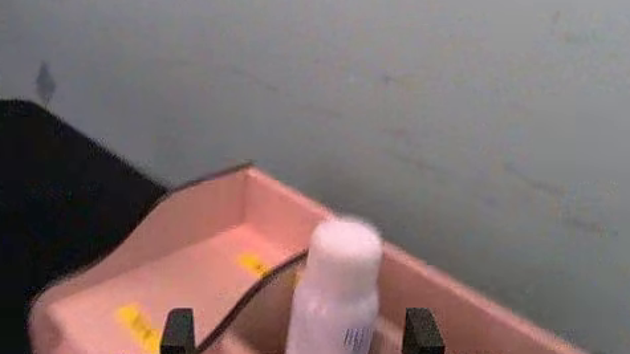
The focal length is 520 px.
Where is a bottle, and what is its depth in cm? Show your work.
Pixel: (332, 306)
Edges: (290, 308), (377, 320)
Span in pixels = √((377 - 290)² + (320 - 308)²) = 88 px
Real span ≈ 4.4 cm
Distance from the camera = focal length · real span / span in pixels = 520 · 4.4 / 88 = 26.0 cm
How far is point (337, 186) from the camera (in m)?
0.476
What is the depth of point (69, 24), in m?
0.734
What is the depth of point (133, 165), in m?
0.720
